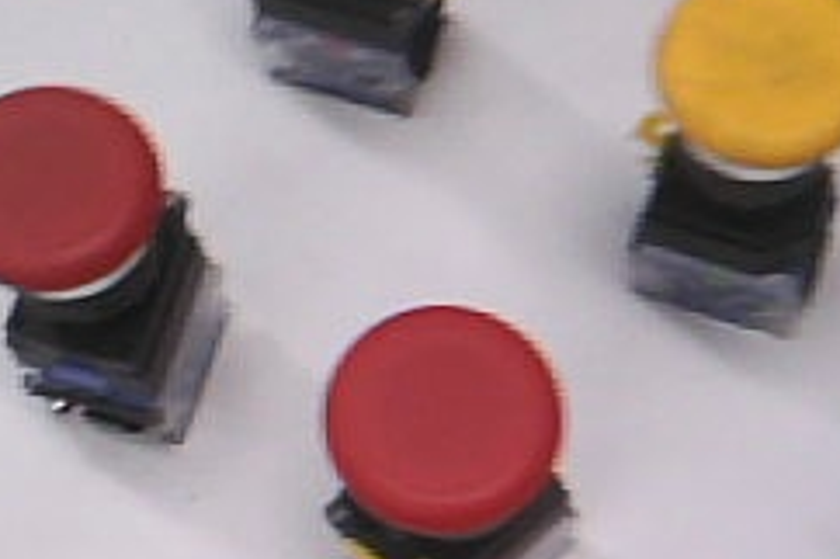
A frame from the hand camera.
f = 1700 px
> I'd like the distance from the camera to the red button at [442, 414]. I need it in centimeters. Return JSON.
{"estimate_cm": 26.5}
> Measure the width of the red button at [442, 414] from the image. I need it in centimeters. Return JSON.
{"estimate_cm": 3.6}
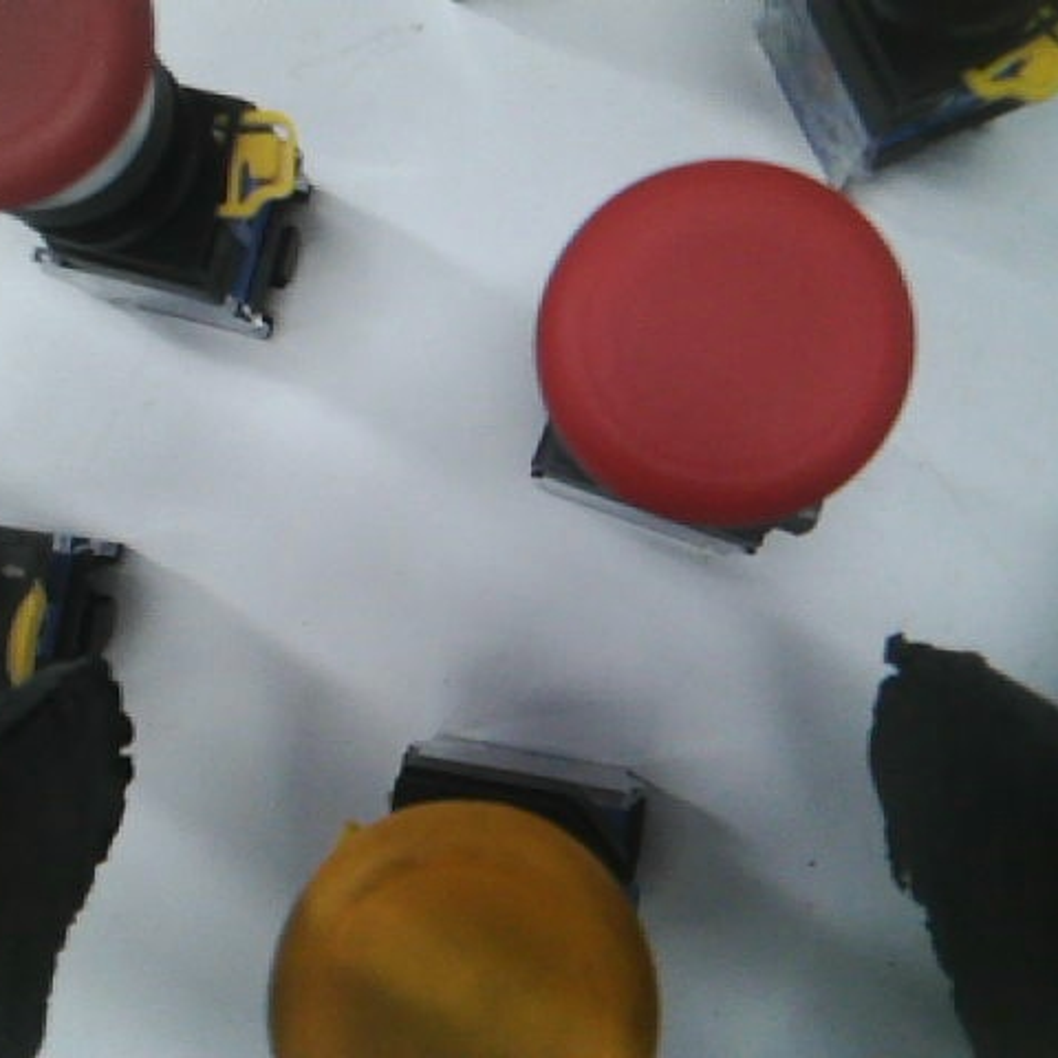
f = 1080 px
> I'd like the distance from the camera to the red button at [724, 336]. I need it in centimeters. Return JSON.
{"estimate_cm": 10.9}
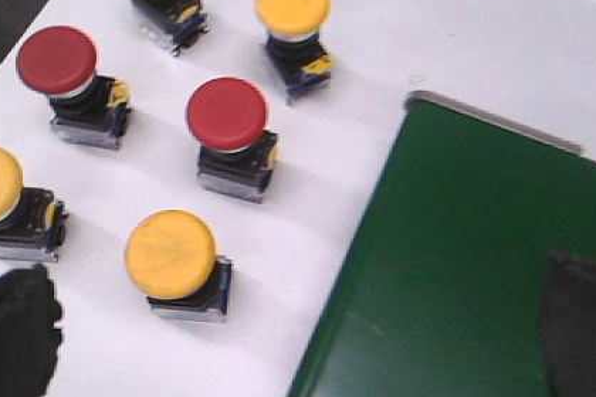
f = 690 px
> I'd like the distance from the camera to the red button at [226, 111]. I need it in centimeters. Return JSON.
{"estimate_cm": 31.9}
